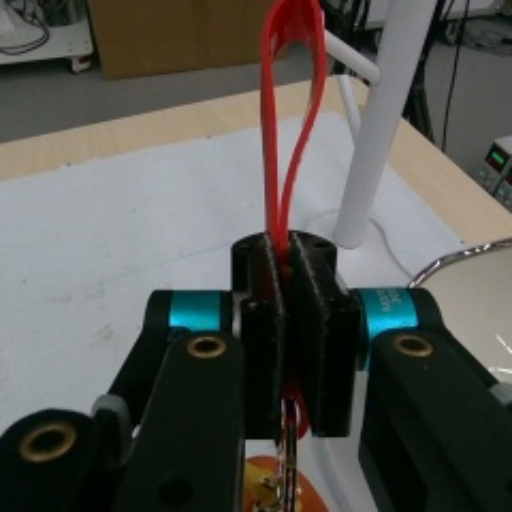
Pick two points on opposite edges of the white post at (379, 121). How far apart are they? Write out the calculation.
Physical size ≈ 2.1 cm
Edges: (361, 116), (398, 127)
Apparent size = √((398 - 361)² + (127 - 116)²) = 39 px
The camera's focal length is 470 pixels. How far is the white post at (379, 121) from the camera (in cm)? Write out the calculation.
Distance from the camera = focal length · physical size / apparent size = 470 · 2.1 / 39 = 25.3 cm
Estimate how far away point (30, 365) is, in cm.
27.5
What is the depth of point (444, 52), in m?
1.985
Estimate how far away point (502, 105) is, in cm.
172.0
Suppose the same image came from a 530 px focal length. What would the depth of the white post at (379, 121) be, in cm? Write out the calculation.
Distance from the camera = focal length · physical size / apparent size = 530 · 2.1 / 39 = 28.5 cm
